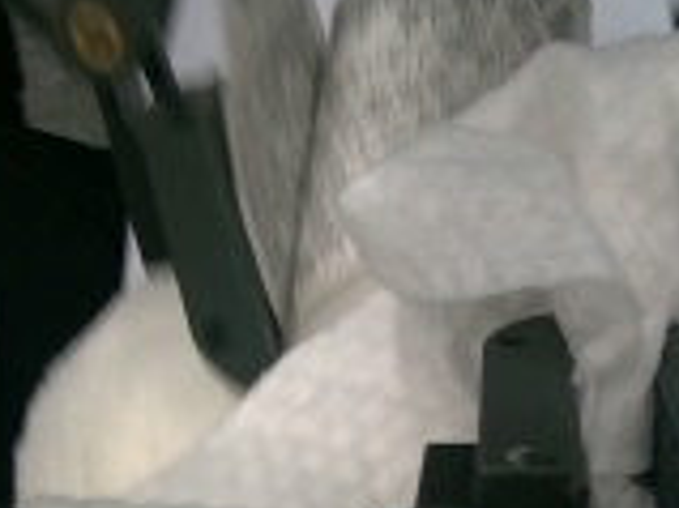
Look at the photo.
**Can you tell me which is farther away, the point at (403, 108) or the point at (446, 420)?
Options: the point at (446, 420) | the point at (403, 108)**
the point at (403, 108)

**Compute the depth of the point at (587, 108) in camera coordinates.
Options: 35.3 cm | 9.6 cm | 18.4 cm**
9.6 cm

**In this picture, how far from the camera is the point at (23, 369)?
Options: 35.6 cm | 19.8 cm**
35.6 cm

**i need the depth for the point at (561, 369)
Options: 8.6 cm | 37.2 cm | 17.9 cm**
8.6 cm

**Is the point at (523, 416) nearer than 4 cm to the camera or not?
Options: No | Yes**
No

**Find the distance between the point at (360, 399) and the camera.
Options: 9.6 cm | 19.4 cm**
9.6 cm

